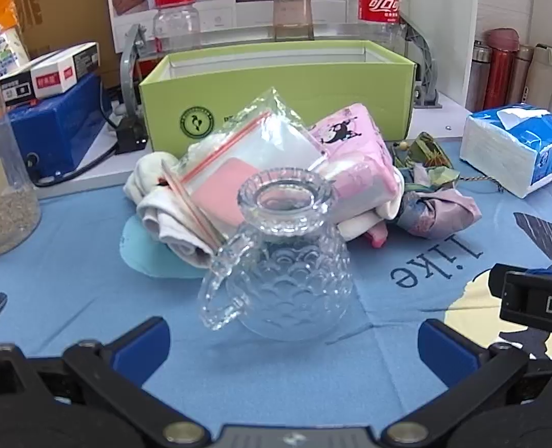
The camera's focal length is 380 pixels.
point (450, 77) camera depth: 21 inches
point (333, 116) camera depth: 12 inches
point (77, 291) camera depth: 10 inches
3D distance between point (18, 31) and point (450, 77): 28 inches
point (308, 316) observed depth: 8 inches
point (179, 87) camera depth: 13 inches
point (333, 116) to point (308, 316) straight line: 7 inches
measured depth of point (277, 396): 8 inches
